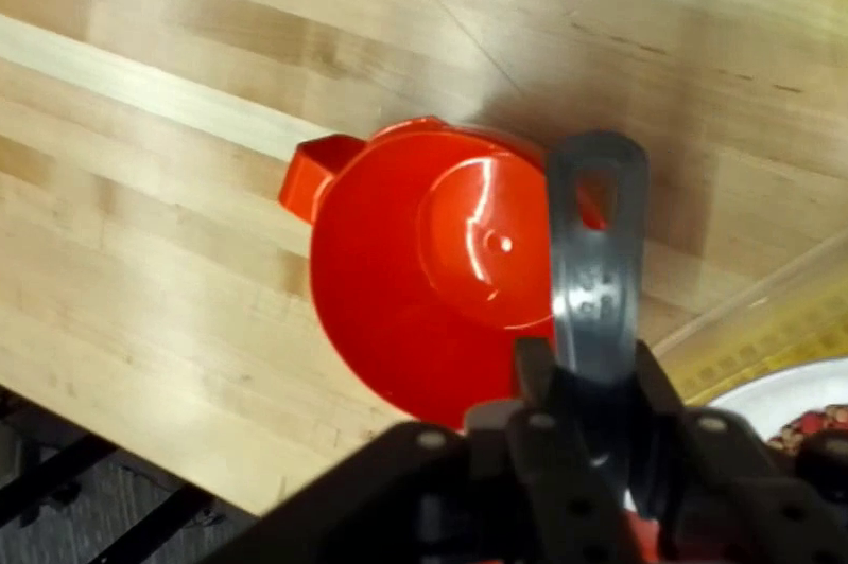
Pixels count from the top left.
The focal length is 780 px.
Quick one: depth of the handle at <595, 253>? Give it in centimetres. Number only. 14.6
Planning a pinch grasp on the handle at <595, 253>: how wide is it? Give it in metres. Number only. 0.017
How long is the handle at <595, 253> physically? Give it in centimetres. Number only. 5.0
